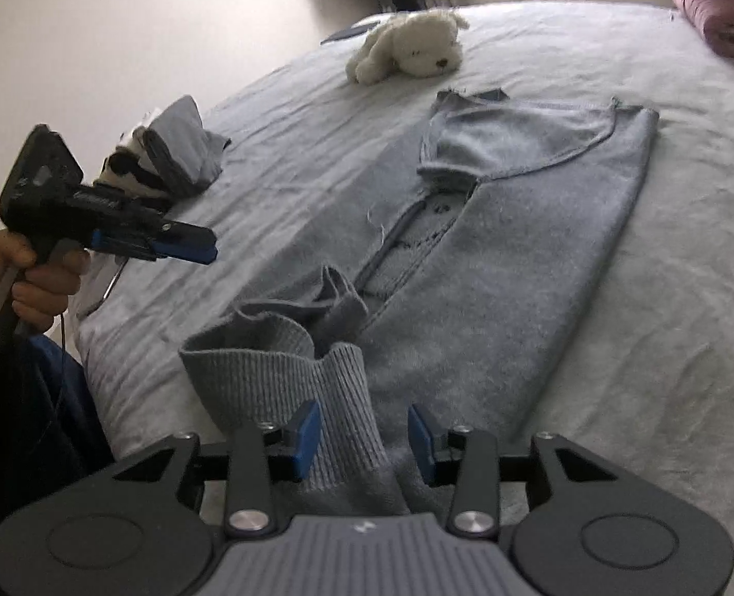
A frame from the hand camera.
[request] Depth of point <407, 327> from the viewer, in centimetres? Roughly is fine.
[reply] Around 22 cm.
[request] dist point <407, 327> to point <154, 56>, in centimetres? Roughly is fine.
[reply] I get 198 cm.
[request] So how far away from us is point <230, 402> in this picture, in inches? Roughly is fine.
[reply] Around 6 in.
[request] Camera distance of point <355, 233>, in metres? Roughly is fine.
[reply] 0.30 m.
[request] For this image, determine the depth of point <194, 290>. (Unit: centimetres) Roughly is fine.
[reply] About 35 cm.
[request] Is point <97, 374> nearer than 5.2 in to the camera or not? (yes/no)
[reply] No.
